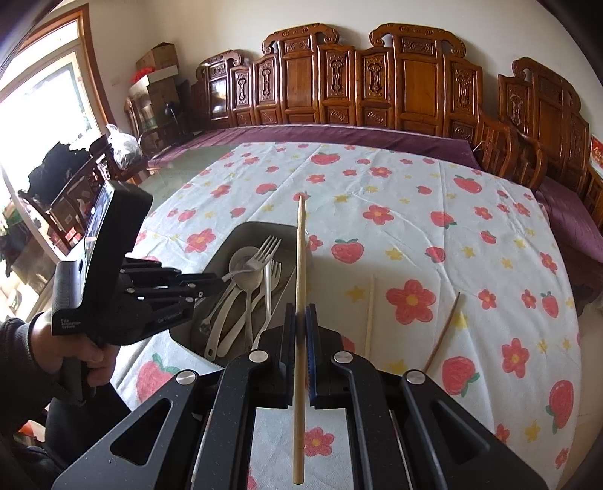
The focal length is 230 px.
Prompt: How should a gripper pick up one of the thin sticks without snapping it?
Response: Grip gently near its middle

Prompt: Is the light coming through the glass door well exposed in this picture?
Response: No, the daylight at the door on the left is overexposed and looks washed out.

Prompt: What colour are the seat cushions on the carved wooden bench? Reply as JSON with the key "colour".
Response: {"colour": "purple"}

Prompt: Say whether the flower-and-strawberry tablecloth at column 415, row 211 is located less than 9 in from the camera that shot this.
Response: no

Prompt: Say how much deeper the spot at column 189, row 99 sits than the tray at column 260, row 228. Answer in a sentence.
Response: It's 46.7 in farther away.

